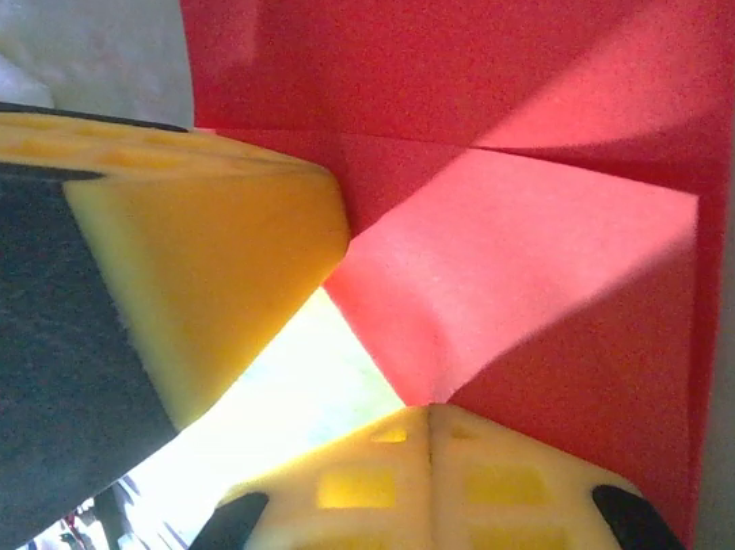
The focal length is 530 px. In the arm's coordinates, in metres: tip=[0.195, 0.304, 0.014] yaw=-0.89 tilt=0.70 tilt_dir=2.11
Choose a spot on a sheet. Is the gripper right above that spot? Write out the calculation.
Sheet: pixel (525, 252)
Where the gripper would land: (436, 427)
Gap right in the image ≈ 0.017 m
Gap up in the image ≈ 0.038 m
Image right, in the arm's axes = (cos(yaw), sin(yaw)) = (cos(-0.89), sin(-0.89)) = (0.629, -0.777)
Image up, in the arm's axes = (-sin(yaw), cos(yaw)) = (0.777, 0.629)
Move = gap right × image right + gap up × image up = 0.017 × (0.629, -0.777) + 0.038 × (0.777, 0.629) = (0.040, 0.011) m
New position = tip + move = (0.195, 0.304) + (0.040, 0.011) = (0.235, 0.315) m
Length of the move = √(0.040² + 0.011²) = 0.041 m
Lined up (within 0.02 m)? 0.041 ≥ 0.02, so no
